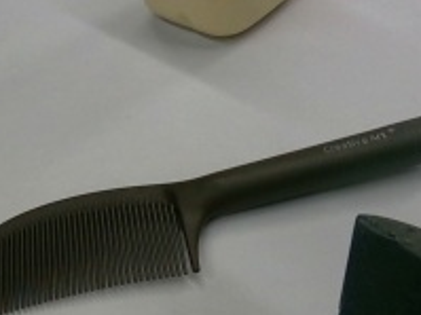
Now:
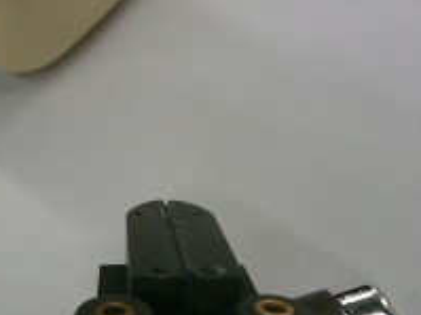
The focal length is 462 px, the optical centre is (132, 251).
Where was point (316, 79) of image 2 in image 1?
[408, 42]
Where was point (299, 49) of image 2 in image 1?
[397, 27]
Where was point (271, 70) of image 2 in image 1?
[380, 38]
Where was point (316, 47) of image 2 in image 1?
[408, 27]
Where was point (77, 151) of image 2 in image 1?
[258, 76]
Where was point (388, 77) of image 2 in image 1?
out of view
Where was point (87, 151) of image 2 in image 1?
[265, 76]
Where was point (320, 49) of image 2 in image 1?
[411, 28]
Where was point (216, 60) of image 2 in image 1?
[344, 33]
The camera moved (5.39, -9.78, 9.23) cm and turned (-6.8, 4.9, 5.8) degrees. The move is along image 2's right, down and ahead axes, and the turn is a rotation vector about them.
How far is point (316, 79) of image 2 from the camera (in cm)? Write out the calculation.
In image 1: (408, 42)
Lens distortion: small
Corrected for the turn = (408, 42) rotated by (6.8, -4.9, -5.8) degrees = (348, -43)
Disparity in y = -43 − 79 = -122 px
Pixels from centre = -43 − 251 = -294 px
Depth = (focal length × move down − pixels from centre × move ahead) ÷ disparity = (462 × (-9.78) − (-294) × 9.23) ÷ (-122) = (-4518.36 − (-2713.62)) ÷ (-122) = -1804.74 ÷ (-122) = 14.8 cm
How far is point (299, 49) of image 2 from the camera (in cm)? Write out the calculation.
In image 1: (397, 27)
Lens distortion: small
Corrected for the turn = (397, 27) rotated by (6.8, -4.9, -5.8) degrees = (336, -58)
Disparity in y = -58 − 49 = -107 px
Pixels from centre = -58 − 251 = -309 px
Depth = (focal length × move down − pixels from centre × move ahead) ÷ disparity = (462 × (-9.78) − (-309) × 9.23) ÷ (-107) = (-4518.36 − (-2852.07)) ÷ (-107) = -1666.29 ÷ (-107) = 15.6 cm
